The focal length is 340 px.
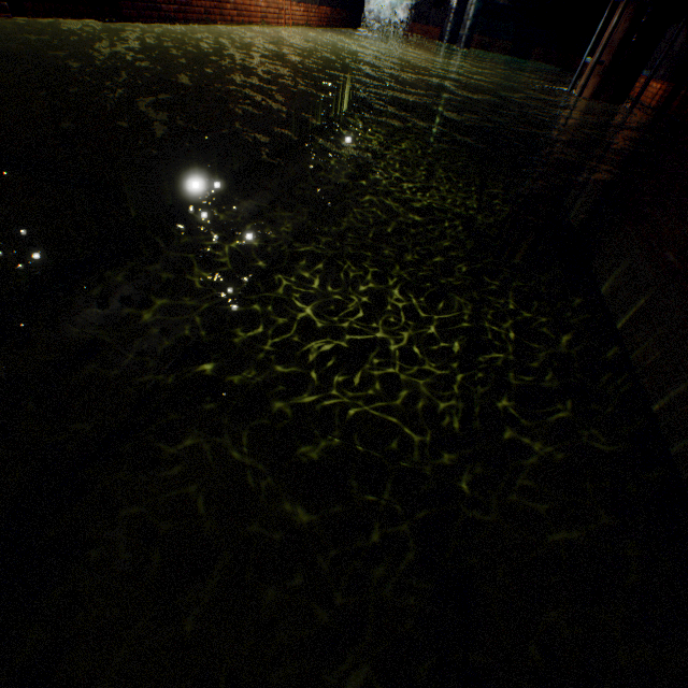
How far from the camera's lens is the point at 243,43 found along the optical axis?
8391mm

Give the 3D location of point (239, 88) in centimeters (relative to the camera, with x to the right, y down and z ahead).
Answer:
(-267, -651, 877)

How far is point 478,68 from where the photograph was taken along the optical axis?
61.7ft

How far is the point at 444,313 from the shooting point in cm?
810

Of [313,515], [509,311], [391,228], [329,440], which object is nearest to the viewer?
[313,515]

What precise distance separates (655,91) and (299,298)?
32.4ft

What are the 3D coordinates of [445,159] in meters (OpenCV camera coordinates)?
(5.20, -9.44, 17.61)

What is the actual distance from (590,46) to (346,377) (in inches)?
350

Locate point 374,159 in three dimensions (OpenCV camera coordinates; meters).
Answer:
(1.36, -8.21, 15.32)

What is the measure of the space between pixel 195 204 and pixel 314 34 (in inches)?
328

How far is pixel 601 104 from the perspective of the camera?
23.8 ft

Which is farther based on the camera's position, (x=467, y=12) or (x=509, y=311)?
(x=467, y=12)

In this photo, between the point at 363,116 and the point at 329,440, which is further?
the point at 363,116

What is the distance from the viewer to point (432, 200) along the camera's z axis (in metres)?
13.3

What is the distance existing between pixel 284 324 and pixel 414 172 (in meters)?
11.8

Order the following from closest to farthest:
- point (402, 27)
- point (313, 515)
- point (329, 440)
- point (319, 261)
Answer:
1. point (313, 515)
2. point (329, 440)
3. point (319, 261)
4. point (402, 27)

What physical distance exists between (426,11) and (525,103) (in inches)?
281

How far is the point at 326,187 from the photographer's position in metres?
11.9

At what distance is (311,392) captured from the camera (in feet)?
19.4

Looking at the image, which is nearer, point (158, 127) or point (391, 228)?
point (158, 127)

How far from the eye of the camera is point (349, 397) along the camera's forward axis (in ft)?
19.8

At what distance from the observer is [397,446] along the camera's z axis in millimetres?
5312

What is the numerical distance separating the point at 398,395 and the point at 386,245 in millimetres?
5524
